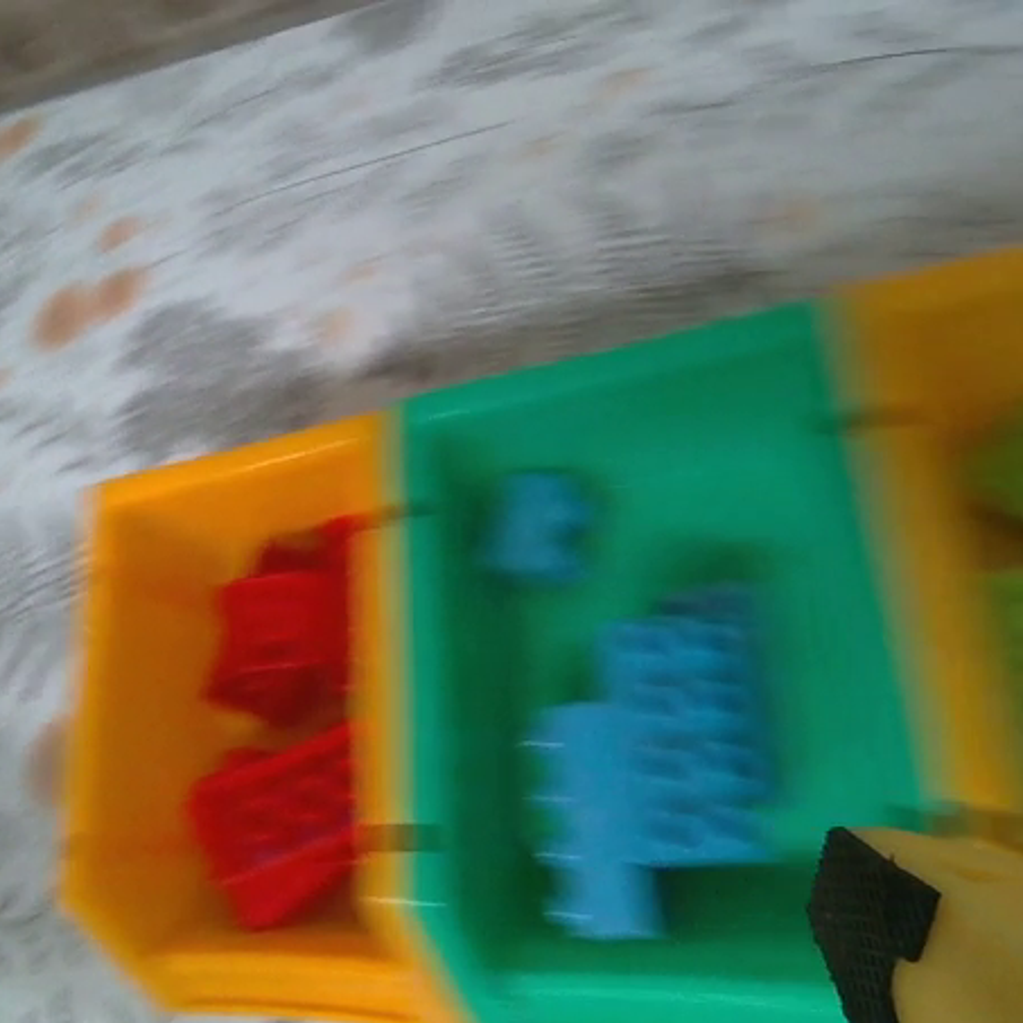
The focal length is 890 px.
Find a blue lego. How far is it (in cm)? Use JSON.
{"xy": [545, 509], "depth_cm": 27.9}
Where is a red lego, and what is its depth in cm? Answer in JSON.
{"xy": [274, 823], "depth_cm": 27.2}
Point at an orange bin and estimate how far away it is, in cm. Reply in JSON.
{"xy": [184, 529], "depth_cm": 32.3}
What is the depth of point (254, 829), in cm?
27.5
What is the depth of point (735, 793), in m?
0.222
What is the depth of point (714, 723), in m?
0.227
